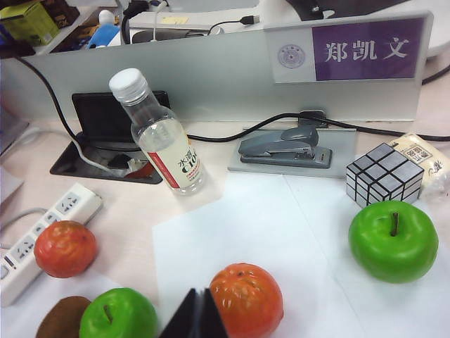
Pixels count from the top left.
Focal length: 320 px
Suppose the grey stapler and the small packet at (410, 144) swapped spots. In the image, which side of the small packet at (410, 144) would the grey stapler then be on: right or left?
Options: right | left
right
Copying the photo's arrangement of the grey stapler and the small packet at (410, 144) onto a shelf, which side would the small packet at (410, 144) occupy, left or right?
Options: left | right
right
